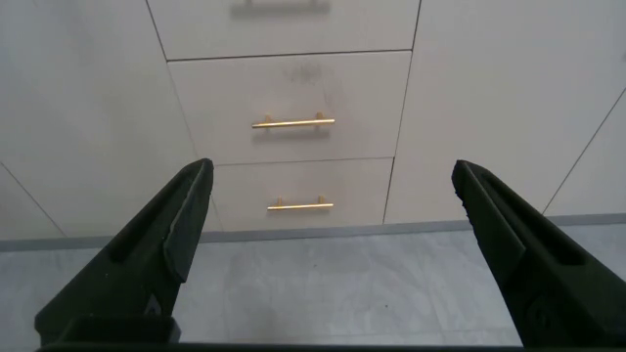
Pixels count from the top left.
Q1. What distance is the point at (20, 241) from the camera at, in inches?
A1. approximately 35.2 in

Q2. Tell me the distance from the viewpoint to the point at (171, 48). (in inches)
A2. approximately 20.6 in

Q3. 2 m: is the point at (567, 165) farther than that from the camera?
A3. no

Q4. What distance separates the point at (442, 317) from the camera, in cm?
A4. approximately 76.3 cm

